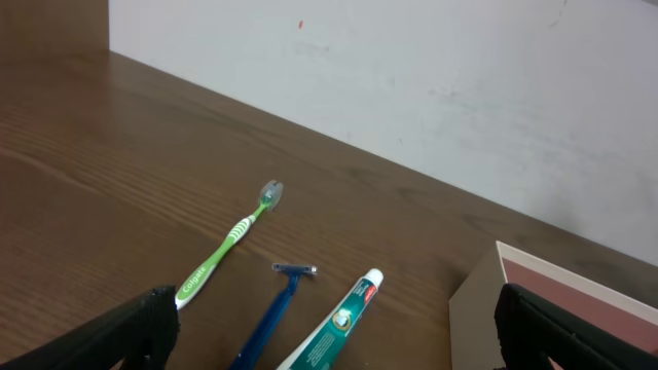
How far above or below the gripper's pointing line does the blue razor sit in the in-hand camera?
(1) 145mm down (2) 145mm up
1
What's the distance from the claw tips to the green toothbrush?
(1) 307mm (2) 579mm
1
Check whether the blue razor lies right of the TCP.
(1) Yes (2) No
2
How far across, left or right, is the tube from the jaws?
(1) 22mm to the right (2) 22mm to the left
1
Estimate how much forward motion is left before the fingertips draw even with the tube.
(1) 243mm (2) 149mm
2
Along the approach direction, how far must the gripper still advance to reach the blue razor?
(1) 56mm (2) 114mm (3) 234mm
2
